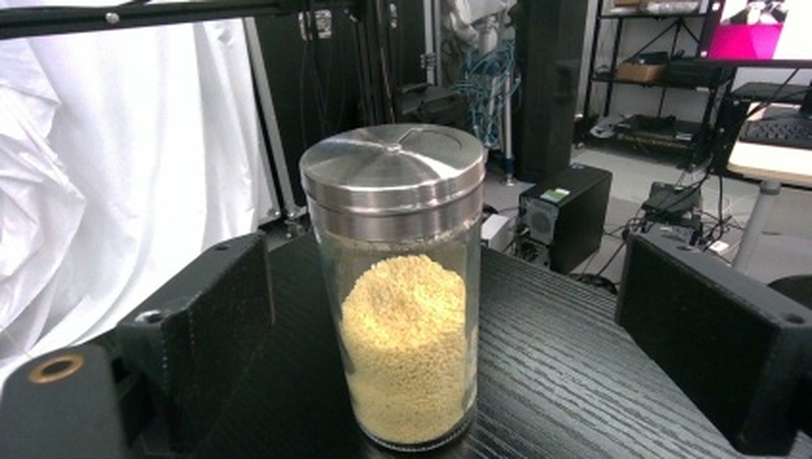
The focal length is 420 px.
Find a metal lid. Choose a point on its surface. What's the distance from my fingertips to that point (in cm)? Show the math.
Where the fingertips would meet: at (438, 252), depth ≈ 11.2 cm
Metal lid: at (387, 169), depth ≈ 10.4 cm
Forward = object depth - fingertip depth = 10.4 - 11.2 = -0.8 cm
Right of the fingertips ≈ -1.3 cm
Down from the fingertips ≈ -2.1 cm
Distance = √(forward² + right² + down²) = √((-0.8)² + (-1.3)² + (-2.1)²) = 2.6 cm
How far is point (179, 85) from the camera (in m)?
1.430
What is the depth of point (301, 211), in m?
1.990
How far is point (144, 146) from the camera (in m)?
1.440
